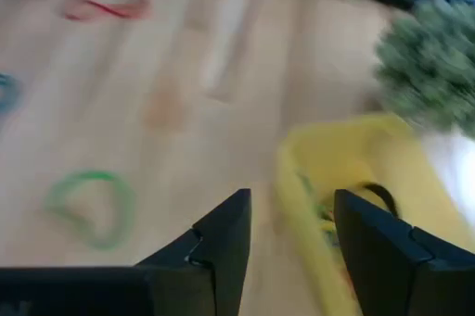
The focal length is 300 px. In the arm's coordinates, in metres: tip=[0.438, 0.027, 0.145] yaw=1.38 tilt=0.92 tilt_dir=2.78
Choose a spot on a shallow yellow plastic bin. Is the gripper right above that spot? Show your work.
Shallow yellow plastic bin: at (345, 154)
Going straight down, the gripper lands at: (240, 275)
Offset right in the picture ≈ 0.100 m
Offset up in the picture ≈ 0.120 m
Picture right, in the arm's axes = (cos(yaw), sin(yaw)) = (cos(1.38), sin(1.38)) = (0.190, 0.982)
Picture up, in the arm's axes = (-sin(yaw), cos(yaw)) = (-0.982, 0.190)
Move = offset right × picture right + offset up × picture up = 0.100 × (0.190, 0.982) + 0.120 × (-0.982, 0.190) = (-0.099, 0.121) m
Target = tip + move = (0.438, 0.027) + (-0.099, 0.121) = (0.339, 0.148) m
Distance to move = √((-0.099)² + 0.121²) = 0.156 m
Lined up (within 0.02 m)? 0.156 ≥ 0.02, so no
